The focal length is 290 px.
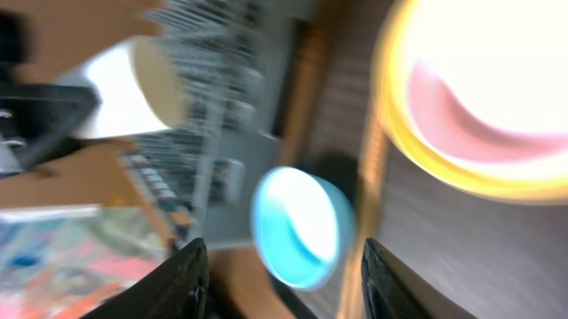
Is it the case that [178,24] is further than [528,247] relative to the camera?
Yes

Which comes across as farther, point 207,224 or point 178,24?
point 178,24

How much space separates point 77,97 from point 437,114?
0.851 feet

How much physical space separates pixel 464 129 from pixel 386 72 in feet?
0.273

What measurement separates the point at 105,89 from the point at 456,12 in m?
0.268

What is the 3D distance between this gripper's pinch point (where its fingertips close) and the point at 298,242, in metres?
0.256

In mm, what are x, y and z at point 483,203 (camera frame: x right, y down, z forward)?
(147, 33, 207)

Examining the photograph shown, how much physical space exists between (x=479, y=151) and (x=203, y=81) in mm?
462

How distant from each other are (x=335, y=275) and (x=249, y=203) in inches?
5.56

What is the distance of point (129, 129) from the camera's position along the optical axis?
8.75 inches

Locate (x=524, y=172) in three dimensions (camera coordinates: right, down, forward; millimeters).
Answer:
(152, 9, 178)

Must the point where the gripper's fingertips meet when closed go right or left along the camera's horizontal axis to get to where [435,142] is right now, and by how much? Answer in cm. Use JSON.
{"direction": "right", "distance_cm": 10.6}

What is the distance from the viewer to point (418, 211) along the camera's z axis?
242 millimetres

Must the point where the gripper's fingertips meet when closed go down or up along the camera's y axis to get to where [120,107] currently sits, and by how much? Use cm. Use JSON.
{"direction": "up", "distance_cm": 7.1}

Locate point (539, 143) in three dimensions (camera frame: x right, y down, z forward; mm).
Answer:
(162, -9, 179)

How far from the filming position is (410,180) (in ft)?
0.816

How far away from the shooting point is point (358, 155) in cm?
29.0

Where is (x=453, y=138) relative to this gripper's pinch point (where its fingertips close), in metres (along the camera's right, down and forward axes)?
(0.121, -0.049, 0.106)

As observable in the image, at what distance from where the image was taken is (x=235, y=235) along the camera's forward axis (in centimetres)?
38.5

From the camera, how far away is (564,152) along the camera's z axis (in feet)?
0.555

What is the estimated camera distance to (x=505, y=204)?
19.7 cm

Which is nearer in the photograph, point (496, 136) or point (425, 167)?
point (496, 136)

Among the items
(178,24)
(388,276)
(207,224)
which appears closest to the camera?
(388,276)

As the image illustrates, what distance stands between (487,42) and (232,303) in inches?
18.41

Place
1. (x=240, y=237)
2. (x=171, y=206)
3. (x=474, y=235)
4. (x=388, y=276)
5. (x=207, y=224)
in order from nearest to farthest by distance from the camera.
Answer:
(x=388, y=276) → (x=474, y=235) → (x=207, y=224) → (x=240, y=237) → (x=171, y=206)

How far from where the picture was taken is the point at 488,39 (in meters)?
0.205

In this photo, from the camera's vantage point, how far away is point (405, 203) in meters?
0.251
